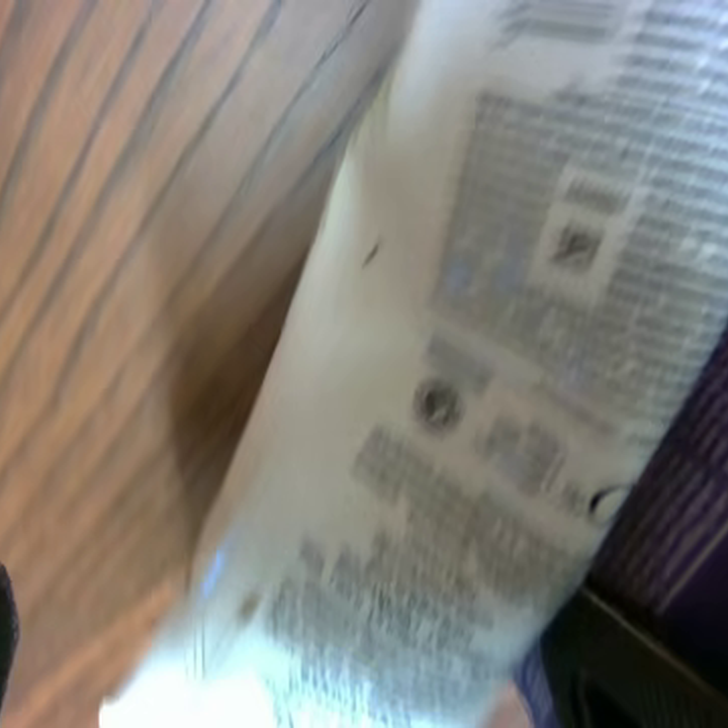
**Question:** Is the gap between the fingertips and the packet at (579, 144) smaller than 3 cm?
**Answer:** No.

